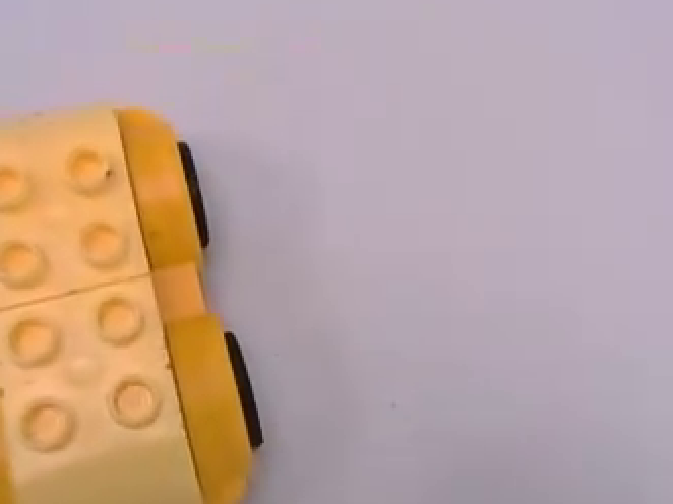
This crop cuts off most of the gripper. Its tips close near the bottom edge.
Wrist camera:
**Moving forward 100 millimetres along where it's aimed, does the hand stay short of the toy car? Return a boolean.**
False

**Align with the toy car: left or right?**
Left.

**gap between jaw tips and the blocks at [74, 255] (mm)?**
87 millimetres.

